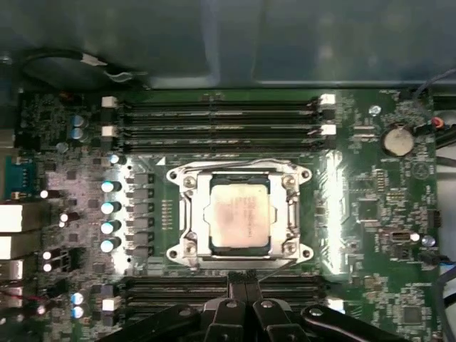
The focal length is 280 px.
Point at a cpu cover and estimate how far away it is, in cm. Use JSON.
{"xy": [241, 169], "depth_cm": 20.0}
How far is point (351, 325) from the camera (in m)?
0.10
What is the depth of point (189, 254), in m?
0.20
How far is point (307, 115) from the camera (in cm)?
20.0
